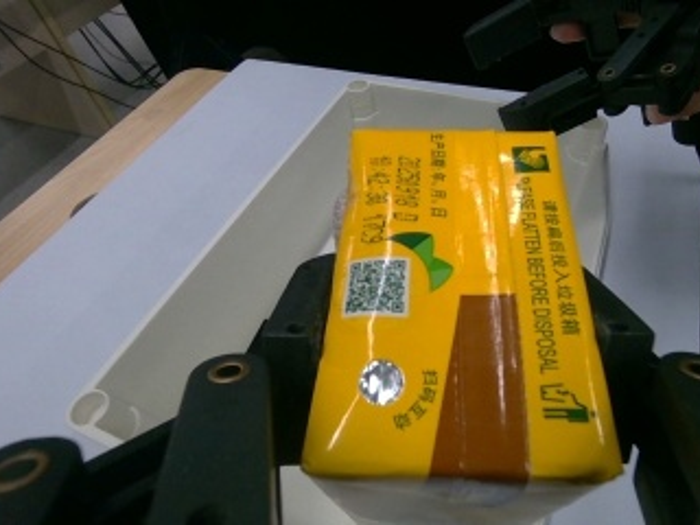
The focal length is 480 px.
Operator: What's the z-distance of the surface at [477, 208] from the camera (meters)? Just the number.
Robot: 0.087
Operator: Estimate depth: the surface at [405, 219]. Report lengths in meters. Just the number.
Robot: 0.087
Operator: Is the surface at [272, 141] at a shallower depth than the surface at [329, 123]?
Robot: No.
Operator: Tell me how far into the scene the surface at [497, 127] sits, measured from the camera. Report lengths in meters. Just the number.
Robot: 0.329
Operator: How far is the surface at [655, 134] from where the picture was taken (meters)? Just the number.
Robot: 0.391
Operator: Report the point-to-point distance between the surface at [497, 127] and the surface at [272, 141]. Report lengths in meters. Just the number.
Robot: 0.224
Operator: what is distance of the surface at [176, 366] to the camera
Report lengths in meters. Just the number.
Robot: 0.263
